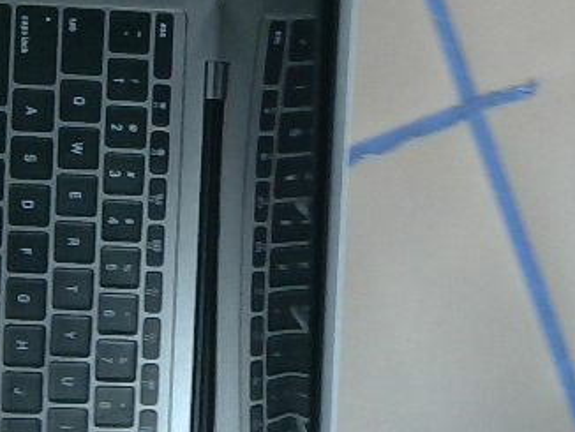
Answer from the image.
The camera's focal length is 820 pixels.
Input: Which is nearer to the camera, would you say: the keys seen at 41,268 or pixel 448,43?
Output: The keys seen at 41,268 is the nearer one.
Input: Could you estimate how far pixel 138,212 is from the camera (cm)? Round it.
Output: Its depth is about 32 cm.
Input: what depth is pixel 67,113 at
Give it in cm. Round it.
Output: Pixel 67,113 sits about 32 cm away.
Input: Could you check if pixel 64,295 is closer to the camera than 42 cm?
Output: yes
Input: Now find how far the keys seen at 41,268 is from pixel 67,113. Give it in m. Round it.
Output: approx 0.06 m
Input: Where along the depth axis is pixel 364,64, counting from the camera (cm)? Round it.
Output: Around 41 cm.
